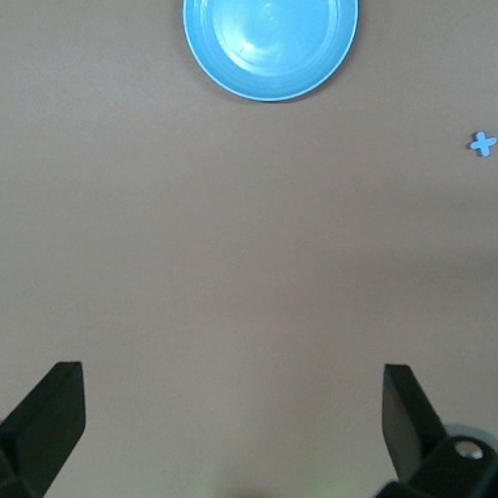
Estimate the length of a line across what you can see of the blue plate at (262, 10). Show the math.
Real size ≈ 19.8 cm
Edges: (184, 10), (357, 10)
Size in the image = 357 - 184 = 173 px
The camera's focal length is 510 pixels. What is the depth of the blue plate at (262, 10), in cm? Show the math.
Depth = focal length * real size / size in the image = 510 * 19.8 / 173 = 58.4 cm
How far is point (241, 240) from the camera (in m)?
0.641
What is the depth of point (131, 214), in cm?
64.4
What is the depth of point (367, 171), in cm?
62.1
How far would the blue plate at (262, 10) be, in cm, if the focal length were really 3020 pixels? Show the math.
Depth = focal length * real size / size in the image = 3020 * 19.8 / 173 = 345.6 cm
